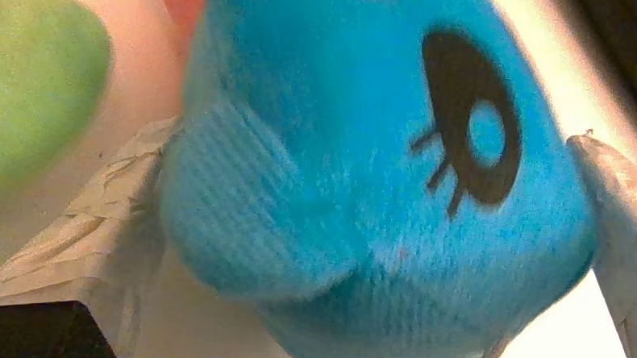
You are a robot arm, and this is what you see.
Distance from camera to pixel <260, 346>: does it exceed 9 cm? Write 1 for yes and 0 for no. 1
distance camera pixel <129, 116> 19.3 cm
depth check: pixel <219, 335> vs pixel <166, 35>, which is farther pixel <166, 35>
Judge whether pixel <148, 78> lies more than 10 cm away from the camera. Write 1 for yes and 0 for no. 1
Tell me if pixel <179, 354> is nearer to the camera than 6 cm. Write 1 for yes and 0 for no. 0
